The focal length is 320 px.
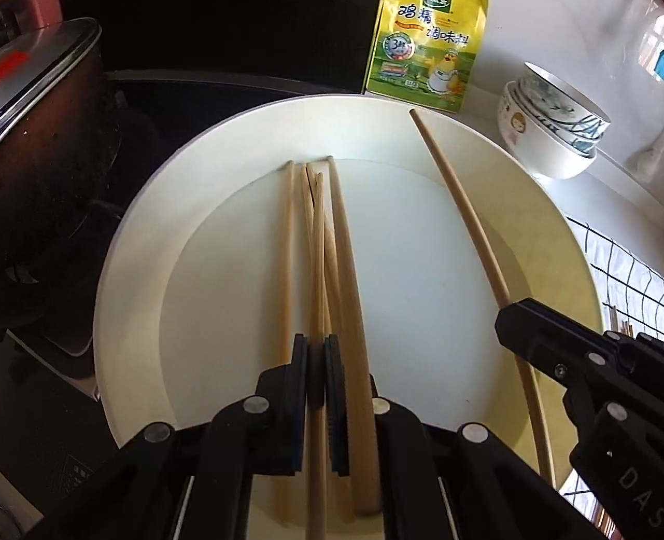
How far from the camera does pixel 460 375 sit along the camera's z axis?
17.9cm

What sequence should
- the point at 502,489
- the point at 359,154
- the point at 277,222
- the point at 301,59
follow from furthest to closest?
the point at 301,59
the point at 359,154
the point at 277,222
the point at 502,489

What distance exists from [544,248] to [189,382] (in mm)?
253

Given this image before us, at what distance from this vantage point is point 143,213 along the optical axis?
145 mm

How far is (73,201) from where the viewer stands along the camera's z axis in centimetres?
14.5

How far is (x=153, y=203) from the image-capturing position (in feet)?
0.493

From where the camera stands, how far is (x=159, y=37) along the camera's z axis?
281 mm

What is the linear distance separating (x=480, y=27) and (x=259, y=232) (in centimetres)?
34.6

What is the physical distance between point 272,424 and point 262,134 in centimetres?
18.3

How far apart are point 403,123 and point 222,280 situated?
0.169 meters

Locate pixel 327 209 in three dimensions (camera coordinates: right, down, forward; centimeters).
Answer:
(-0.3, -4.0, 20.9)

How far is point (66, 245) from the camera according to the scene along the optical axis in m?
0.162

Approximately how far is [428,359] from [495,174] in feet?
0.474

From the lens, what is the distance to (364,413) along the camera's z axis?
7.3 cm

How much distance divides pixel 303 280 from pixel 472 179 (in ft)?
0.505

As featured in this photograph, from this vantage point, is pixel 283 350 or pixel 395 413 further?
pixel 283 350

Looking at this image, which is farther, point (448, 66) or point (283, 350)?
point (448, 66)

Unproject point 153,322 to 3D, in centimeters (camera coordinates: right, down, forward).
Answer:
(-10.4, 3.1, 16.2)

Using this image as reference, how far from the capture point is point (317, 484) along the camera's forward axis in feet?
0.337

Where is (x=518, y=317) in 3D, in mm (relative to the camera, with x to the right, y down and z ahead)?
(73, 19, 108)

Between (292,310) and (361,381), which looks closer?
(361,381)

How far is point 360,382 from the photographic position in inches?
3.21

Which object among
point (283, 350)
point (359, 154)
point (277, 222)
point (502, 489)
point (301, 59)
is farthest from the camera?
point (301, 59)
